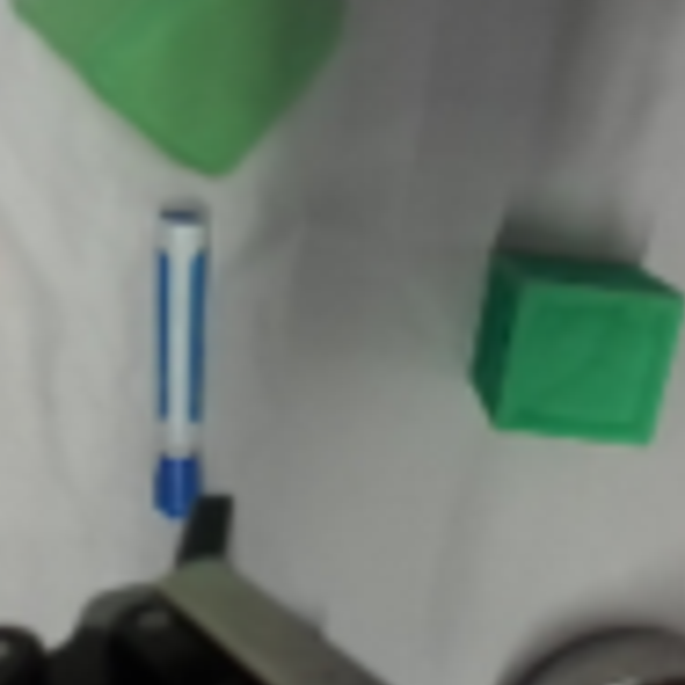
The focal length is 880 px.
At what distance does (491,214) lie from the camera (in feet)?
1.11

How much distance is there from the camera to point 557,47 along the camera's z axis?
32.5 cm

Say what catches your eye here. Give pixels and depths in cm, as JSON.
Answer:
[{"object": "green cube", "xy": [579, 338], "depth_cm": 30.2}]

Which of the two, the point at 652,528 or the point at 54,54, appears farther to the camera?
the point at 652,528

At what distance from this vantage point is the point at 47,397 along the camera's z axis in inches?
13.72

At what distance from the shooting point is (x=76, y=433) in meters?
0.35

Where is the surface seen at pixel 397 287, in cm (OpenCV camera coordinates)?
(2.1, -2.1, 34.5)

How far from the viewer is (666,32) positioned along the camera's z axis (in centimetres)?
32.6

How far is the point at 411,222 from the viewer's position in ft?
1.11

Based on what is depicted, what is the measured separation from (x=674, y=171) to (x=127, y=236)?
0.675 ft

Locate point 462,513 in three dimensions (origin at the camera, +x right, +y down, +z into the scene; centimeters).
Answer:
(5.0, 7.3, 37.2)

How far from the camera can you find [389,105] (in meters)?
0.33

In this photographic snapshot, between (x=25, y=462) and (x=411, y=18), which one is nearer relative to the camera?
(x=411, y=18)

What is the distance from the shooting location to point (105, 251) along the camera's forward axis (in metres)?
0.34

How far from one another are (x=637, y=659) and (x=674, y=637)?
27 millimetres

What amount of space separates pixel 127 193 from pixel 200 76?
62 millimetres

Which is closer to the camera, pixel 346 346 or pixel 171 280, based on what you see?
pixel 171 280

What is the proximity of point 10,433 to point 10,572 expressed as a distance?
2.55 inches
